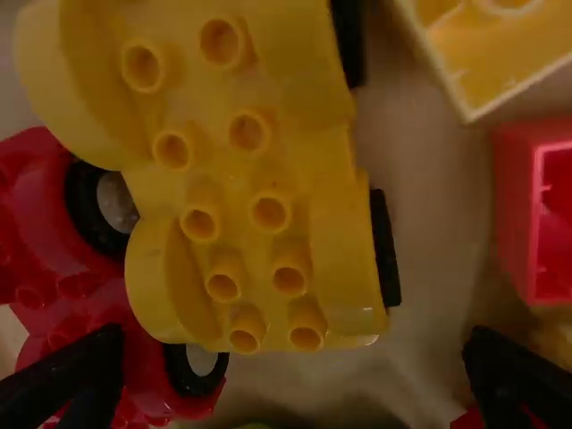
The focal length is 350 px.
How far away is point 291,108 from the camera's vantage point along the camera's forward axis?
6.2 centimetres

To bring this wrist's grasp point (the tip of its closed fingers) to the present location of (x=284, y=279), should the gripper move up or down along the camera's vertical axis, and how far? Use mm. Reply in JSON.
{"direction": "up", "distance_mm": 21}

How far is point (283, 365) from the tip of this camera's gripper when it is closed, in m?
0.030

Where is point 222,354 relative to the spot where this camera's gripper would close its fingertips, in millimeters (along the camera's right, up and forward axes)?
(-22, -8, 13)

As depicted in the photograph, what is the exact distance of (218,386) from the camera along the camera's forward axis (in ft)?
0.346

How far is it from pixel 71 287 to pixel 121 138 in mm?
49

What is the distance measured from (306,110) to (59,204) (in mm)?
59

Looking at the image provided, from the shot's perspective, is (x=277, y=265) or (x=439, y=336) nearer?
(x=277, y=265)

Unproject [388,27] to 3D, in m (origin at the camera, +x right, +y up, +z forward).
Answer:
(0.020, 0.040, 0.073)

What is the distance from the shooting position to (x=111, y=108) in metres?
0.066

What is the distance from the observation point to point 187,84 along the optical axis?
0.064 metres

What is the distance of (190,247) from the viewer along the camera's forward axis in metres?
0.077

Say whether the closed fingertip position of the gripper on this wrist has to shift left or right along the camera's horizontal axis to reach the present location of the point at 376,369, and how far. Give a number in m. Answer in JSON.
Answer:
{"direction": "right", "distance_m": 0.026}

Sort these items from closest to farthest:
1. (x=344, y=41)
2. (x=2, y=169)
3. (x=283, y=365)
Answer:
(x=344, y=41)
(x=2, y=169)
(x=283, y=365)

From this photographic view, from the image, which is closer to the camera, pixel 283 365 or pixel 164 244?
pixel 164 244

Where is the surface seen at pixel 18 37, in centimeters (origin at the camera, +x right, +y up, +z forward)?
(-5.0, 3.2, 6.3)

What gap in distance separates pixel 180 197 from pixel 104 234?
0.024 metres

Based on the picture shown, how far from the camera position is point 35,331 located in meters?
0.107

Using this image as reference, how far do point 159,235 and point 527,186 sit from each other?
7.3 centimetres

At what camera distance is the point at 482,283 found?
92mm

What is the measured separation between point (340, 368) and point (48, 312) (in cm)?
9.1

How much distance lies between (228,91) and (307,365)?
92mm

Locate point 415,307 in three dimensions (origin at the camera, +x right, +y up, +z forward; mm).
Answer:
(35, -25, 99)

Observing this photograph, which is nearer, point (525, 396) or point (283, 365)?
point (525, 396)

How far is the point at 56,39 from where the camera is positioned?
60 mm

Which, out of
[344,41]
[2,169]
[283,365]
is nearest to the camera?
[344,41]

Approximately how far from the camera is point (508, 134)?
71mm
